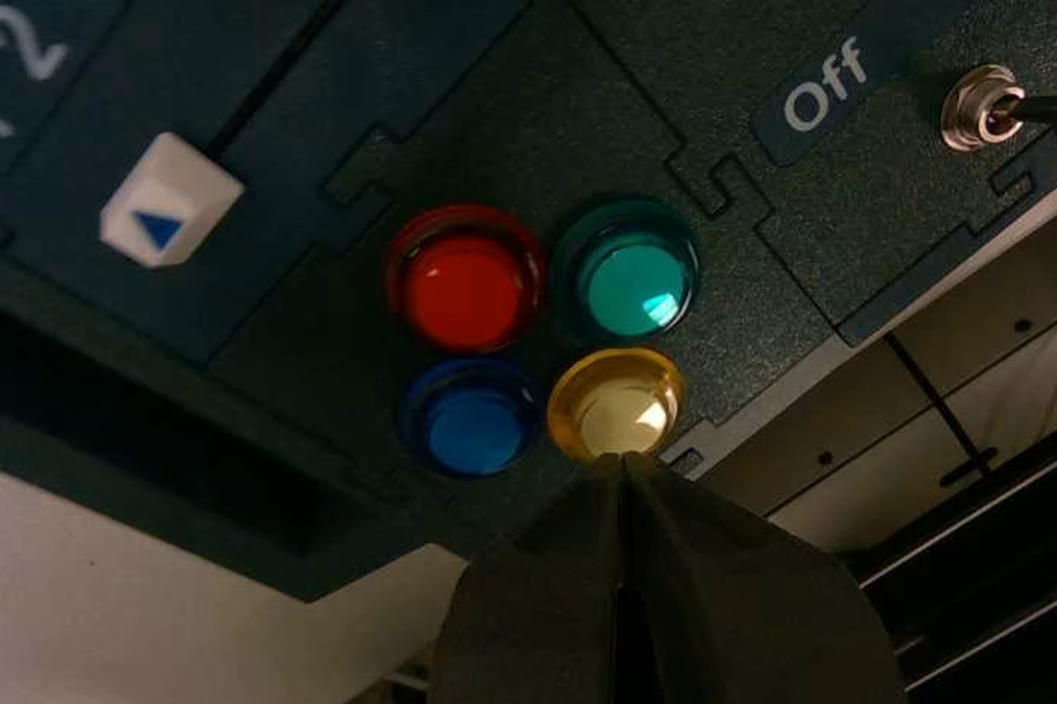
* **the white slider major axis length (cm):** 2.0
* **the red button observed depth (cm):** 12.2
